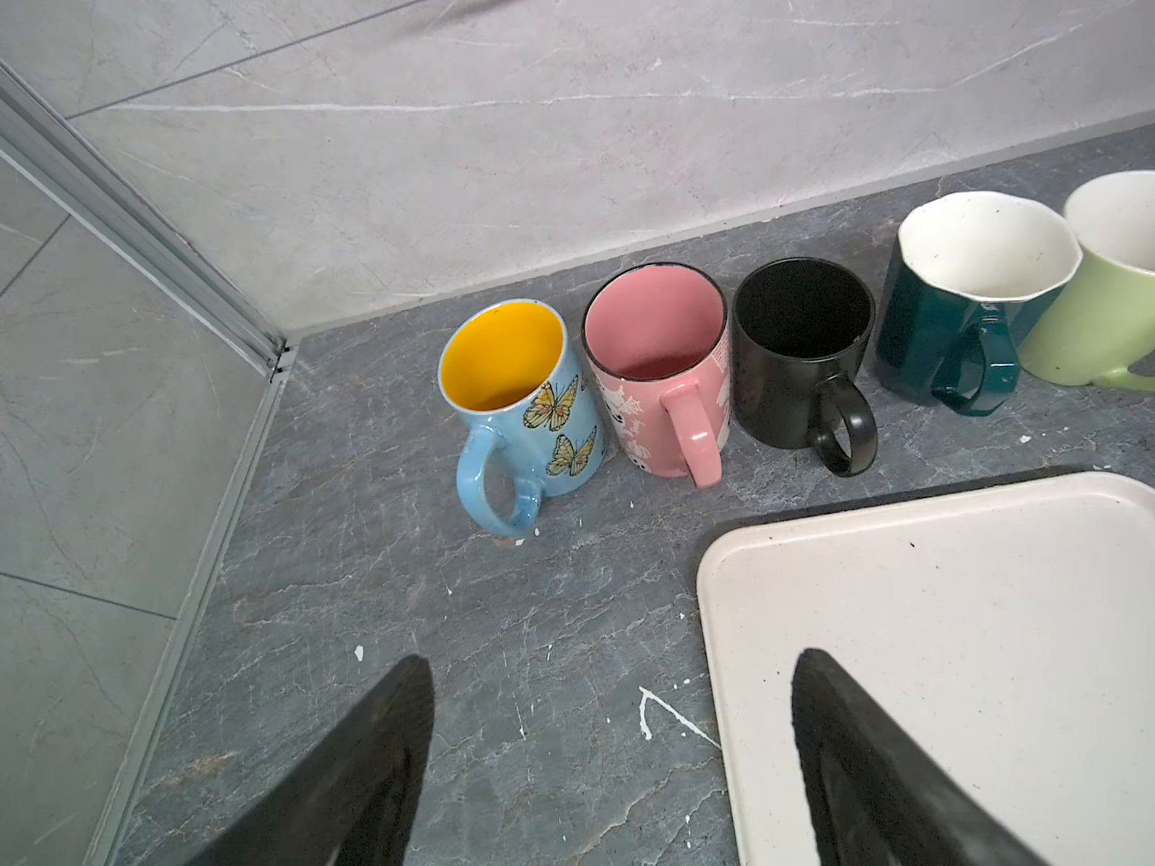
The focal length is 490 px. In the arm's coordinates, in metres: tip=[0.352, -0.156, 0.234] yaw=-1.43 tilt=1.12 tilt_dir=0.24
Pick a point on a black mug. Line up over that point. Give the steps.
Black mug: at (803, 304)
Spot straight below the gripper: (690, 762)
Gap right in the picture ≈ 0.105 m
Gap up in the picture ≈ 0.235 m
Picture right, in the arm's axes = (cos(yaw), sin(yaw)) = (cos(-1.43), sin(-1.43)) = (0.140, -0.990)
Picture up, in the arm's axes = (-sin(yaw), cos(yaw)) = (0.990, 0.140)
Move = gap right · picture right + gap up · picture up = 0.105 · (0.140, -0.990) + 0.235 · (0.990, 0.140) = (0.247, -0.071) m
New position = tip + move = (0.352, -0.156) + (0.247, -0.071) = (0.599, -0.227) m
Distance to move = √(0.247² + (-0.071)²) = 0.257 m
Lined up before the move (within 0.02 m)? 0.257 ≥ 0.02, so no
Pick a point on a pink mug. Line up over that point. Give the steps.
Pink mug: at (658, 311)
Spot straight below the gripper: (690, 762)
Gap right in the picture ≈ 0.010 m, after correcting for the viewing angle (in raw pixels, the point is left of the landing spot)
Gap up in the picture ≈ 0.227 m
Picture right, in the arm's axes = (cos(yaw), sin(yaw)) = (cos(-1.43), sin(-1.43)) = (0.140, -0.990)
Picture up, in the arm's axes = (-sin(yaw), cos(yaw)) = (0.990, 0.140)
Move = gap right · picture right + gap up · picture up = 0.010 · (0.140, -0.990) + 0.227 · (0.990, 0.140) = (0.226, 0.022) m
New position = tip + move = (0.352, -0.156) + (0.226, 0.022) = (0.578, -0.134) m
Distance to move = √(0.226² + 0.022²) = 0.227 m
Lined up before the move (within 0.02 m)? 0.227 ≥ 0.02, so no
